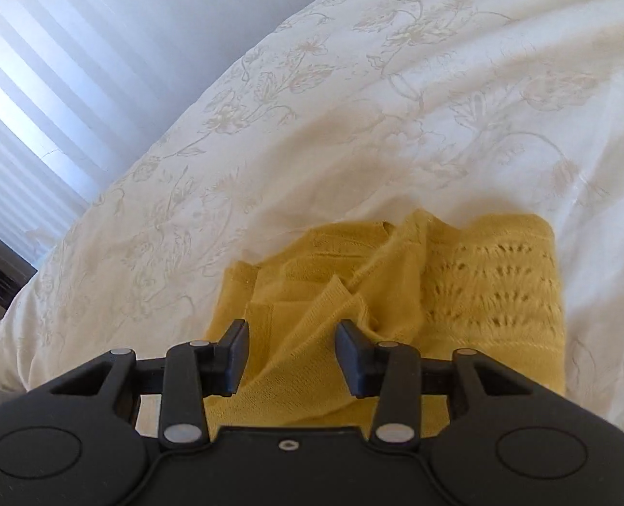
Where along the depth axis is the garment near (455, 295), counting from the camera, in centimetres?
15.3 cm

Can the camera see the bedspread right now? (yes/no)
yes

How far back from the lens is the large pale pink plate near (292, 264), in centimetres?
no large pale pink plate in this image

